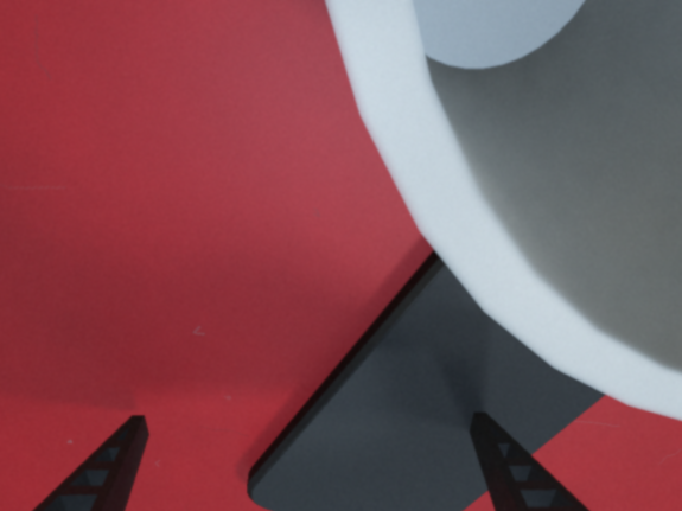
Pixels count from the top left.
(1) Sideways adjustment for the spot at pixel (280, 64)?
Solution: Left 0.005 metres
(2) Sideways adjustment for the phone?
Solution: Right 0.029 metres
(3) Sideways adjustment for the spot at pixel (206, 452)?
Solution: Left 0.033 metres
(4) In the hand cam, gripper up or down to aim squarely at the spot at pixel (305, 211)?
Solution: Up
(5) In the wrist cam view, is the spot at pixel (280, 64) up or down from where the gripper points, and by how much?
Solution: Up 0.093 metres
